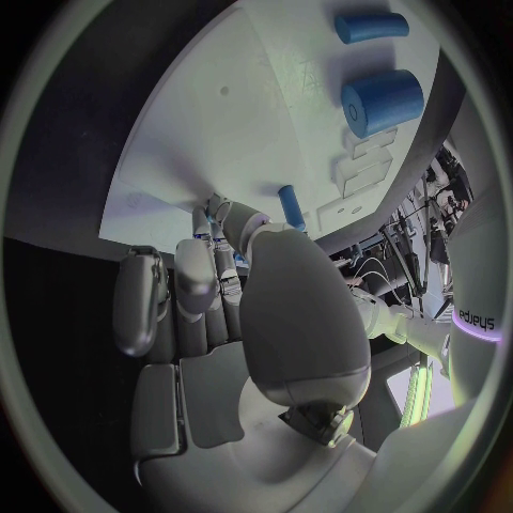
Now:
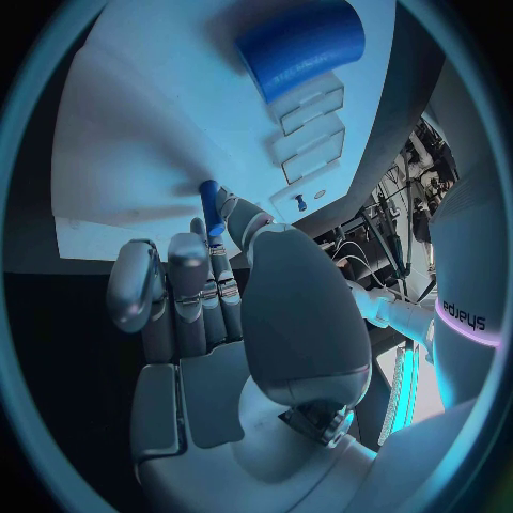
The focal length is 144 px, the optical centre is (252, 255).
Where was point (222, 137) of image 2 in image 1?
[307, 150]
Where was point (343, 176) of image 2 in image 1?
[376, 195]
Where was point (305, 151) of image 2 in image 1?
[361, 173]
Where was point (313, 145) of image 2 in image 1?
[368, 170]
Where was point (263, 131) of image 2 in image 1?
[334, 152]
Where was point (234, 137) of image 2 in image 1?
[315, 152]
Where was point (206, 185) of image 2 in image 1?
[285, 188]
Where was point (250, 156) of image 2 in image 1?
[319, 170]
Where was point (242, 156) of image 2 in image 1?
[313, 169]
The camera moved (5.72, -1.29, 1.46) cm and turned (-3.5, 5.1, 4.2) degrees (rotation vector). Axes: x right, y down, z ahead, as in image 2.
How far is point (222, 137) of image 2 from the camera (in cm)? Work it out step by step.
Same point in image 1: (307, 150)
Lens distortion: too large to triangulate
Depth by eye ≈ 9.6 cm
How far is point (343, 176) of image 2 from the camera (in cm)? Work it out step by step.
Same point in image 1: (376, 195)
Lens distortion: too large to triangulate
Depth by eye ≈ 21.2 cm
